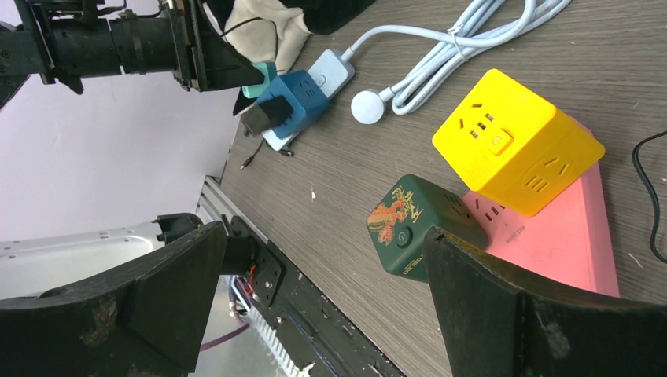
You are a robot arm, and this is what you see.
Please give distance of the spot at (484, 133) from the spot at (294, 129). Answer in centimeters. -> about 29.8 centimeters
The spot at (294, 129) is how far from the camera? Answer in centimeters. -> about 45.6 centimeters
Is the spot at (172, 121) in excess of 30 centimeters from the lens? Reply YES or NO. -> YES
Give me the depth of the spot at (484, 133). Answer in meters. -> about 0.195 meters
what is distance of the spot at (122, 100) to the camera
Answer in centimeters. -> about 64.2 centimeters
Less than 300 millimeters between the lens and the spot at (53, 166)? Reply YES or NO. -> NO
